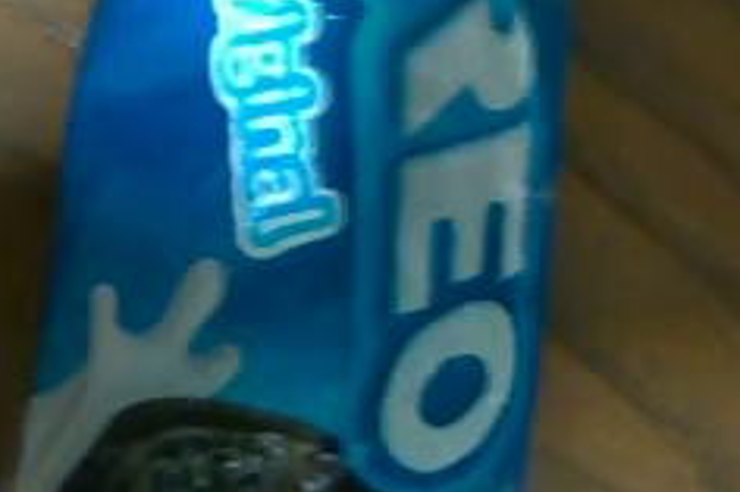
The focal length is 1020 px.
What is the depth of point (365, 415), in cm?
9.5
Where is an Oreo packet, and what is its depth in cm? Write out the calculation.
Position in the image: (271, 468)
Edge pixels: (76, 95), (557, 166)
Size in the image = √((557 − 76)² + (166 − 95)²) = 486 px
Actual size ≈ 4.8 cm
Depth = focal length × actual size / size in the image = 1020 × 4.8 / 486 = 10.1 cm
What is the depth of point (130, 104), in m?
0.095
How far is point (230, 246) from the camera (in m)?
0.092
